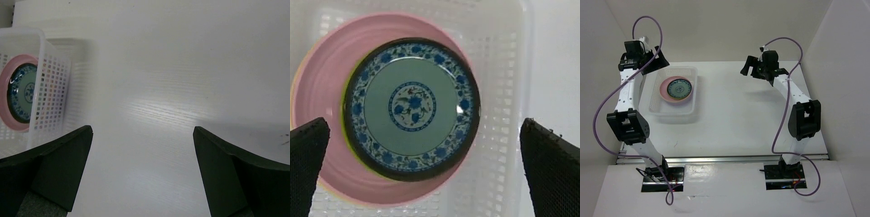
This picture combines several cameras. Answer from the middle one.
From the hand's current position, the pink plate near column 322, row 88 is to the left.
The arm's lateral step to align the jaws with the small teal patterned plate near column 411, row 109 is 0.8 inches left.
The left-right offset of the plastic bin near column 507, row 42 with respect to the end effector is 3.3 inches right.
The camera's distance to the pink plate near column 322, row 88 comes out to 12.4 inches.
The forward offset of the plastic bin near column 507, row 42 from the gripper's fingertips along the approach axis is 7.4 inches.
